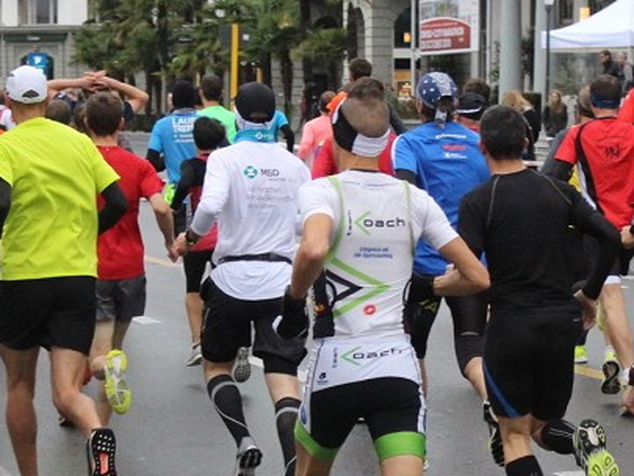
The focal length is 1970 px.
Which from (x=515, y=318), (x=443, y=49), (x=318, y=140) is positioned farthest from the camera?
(x=443, y=49)

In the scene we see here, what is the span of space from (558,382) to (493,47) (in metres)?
56.2

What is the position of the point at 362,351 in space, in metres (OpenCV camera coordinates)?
(0.14, 0.34, 5.98)

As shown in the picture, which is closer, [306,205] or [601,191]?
[306,205]

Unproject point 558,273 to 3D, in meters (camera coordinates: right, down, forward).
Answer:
(0.91, 0.13, 7.47)

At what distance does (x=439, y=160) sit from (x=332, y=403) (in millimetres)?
3731

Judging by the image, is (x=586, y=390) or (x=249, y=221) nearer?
(x=249, y=221)

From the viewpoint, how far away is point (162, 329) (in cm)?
1535

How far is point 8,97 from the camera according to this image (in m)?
8.62

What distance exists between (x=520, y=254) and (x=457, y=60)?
191 ft

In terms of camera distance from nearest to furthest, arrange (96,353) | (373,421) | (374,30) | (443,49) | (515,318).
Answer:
(373,421), (515,318), (96,353), (443,49), (374,30)

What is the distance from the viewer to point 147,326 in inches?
610

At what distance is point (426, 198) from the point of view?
632 centimetres

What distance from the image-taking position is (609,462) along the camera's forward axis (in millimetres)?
7201

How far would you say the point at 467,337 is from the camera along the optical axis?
30.4 feet

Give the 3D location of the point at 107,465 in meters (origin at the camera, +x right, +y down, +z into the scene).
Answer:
(-0.84, 0.91, 7.85)

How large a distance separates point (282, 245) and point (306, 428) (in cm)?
314

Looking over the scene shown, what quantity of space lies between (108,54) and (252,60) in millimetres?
11309

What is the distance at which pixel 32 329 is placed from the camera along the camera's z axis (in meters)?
8.28

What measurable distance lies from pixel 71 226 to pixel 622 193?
4370mm

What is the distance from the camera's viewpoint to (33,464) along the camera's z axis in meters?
8.48

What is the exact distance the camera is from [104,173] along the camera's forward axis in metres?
8.48
